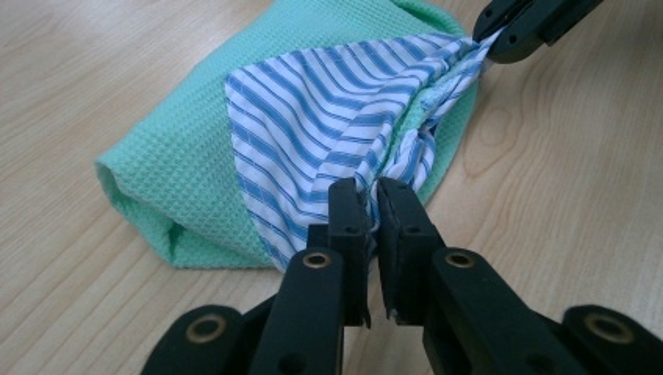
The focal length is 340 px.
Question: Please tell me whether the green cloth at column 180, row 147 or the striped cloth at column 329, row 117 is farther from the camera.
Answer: the striped cloth

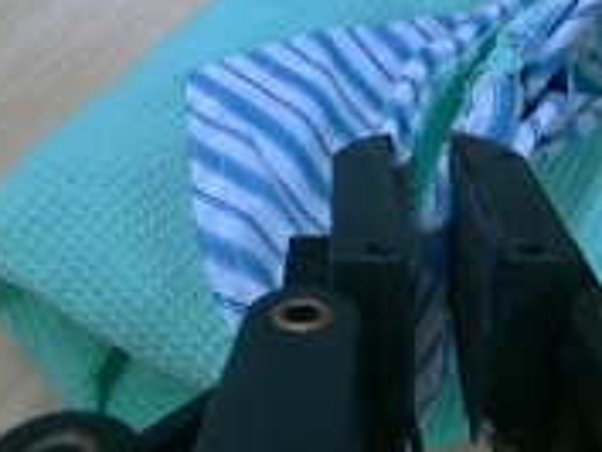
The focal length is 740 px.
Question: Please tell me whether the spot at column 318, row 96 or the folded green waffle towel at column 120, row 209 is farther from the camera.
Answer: the spot at column 318, row 96

